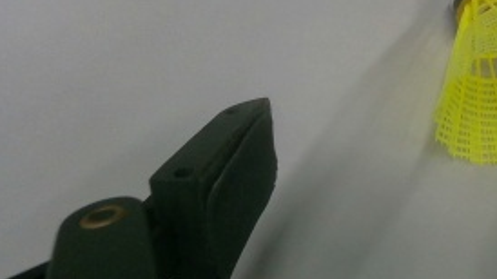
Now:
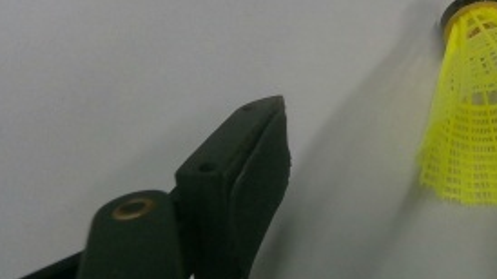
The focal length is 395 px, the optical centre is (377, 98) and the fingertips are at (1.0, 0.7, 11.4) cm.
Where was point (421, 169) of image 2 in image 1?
[434, 132]
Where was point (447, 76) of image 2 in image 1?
[460, 49]
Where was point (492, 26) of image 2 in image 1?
out of view
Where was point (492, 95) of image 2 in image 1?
out of view
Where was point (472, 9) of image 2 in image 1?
out of view
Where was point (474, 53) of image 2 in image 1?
[485, 27]
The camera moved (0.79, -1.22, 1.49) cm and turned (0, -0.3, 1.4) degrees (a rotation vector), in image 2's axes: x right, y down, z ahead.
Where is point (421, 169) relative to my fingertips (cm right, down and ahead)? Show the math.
Match in image 1: (434, 132)
Lens distortion: small
Without the rotation = (434, 132) rotated by (0, 0.3, -1.4) degrees = (437, 131)
Shift in y = 131 − 169 = -38 px
Pixels from centre = 131 − 98 = 33 px
Depth = (focal length × move down − pixels from centre × move ahead) ÷ shift = (395 × (-1.22) − 33 × 1.49) ÷ (-38) = (-481.9 − 49.17) ÷ (-38) = -531.07 ÷ (-38) = 14.0 cm
Right of the camera = (x − centre x) × depth ÷ focal length = (421 − 377) × 14.0 ÷ 395 = 1.6 cm
Down from the camera = (y − centre y) × depth ÷ focal length = (169 − 98) × 14.0 ÷ 395 = 2.5 cm
From the fingertips = (right, down, depth) − fingertips = (1.6, 2.5, 14.0) − (1.0, 0.7, 11.4) = (0.6, 1.8, 2.6) cm
Between the fingers? no
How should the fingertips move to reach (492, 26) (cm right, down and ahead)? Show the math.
Match in image 1: out of view, so can't triangulate
Depth ≈ 12.9 cm
Right of the camera = (x − centre x) × depth ÷ focal length = (492 − 377) × 12.9 ÷ 395 = 3.8 cm
Down from the camera = (y − centre y) × depth ÷ focal length = (26 − 98) × 12.9 ÷ 395 = -2.4 cm
From the fingertips = (right, down, depth) − fingertips = (3.8, -2.4, 12.9) − (1.0, 0.7, 11.4) = (2.8, -3.1, 1.5) cm
Between the fingers? no
